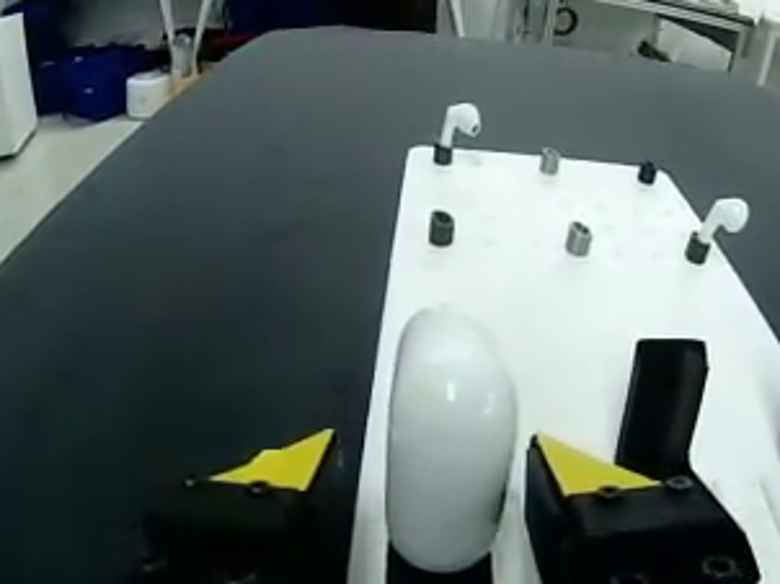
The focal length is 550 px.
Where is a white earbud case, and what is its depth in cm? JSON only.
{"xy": [450, 419], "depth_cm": 8.4}
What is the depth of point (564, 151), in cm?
35.4
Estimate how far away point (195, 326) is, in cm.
18.7
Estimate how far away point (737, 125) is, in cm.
47.3
